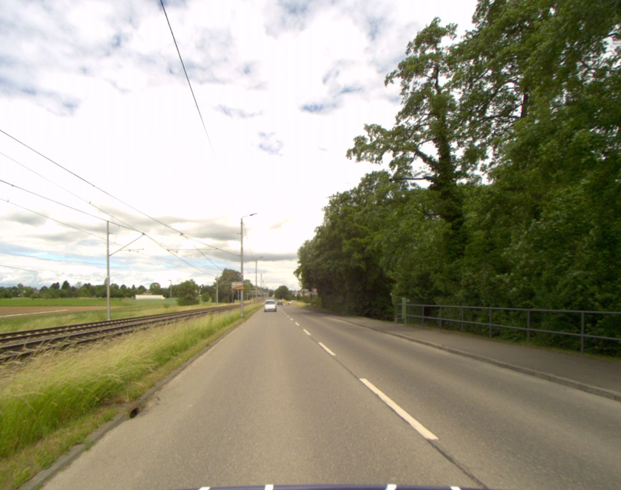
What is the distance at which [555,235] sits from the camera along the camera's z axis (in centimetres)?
1273

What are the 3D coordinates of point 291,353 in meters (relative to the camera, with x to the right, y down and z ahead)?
(-0.62, 3.37, 10.93)

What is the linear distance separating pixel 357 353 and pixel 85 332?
1409 centimetres

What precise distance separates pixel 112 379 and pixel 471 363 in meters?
8.96

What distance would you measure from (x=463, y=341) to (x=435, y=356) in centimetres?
359

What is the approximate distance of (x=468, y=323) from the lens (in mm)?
15979

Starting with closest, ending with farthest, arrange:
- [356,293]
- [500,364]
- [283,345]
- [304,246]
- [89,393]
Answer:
[89,393], [500,364], [283,345], [356,293], [304,246]

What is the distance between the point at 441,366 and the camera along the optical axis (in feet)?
31.0

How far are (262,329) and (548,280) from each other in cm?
1296

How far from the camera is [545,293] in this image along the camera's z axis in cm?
1150

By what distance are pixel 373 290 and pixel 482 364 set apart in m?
27.4

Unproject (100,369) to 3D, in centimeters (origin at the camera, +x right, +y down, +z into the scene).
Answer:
(-316, 183, 491)

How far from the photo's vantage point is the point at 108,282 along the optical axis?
29012 millimetres

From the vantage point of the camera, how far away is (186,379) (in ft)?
24.0

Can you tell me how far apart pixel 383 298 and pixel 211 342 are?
2370 cm

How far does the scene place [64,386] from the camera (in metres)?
3.90

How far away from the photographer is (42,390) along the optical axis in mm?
3624

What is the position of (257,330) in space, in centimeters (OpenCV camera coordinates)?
(-289, 454, 1866)

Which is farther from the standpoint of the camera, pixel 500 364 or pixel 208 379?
pixel 500 364

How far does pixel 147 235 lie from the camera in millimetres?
30419

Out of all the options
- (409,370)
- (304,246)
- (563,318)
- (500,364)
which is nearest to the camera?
(409,370)

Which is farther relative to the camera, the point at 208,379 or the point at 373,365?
the point at 373,365

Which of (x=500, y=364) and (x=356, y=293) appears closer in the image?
(x=500, y=364)
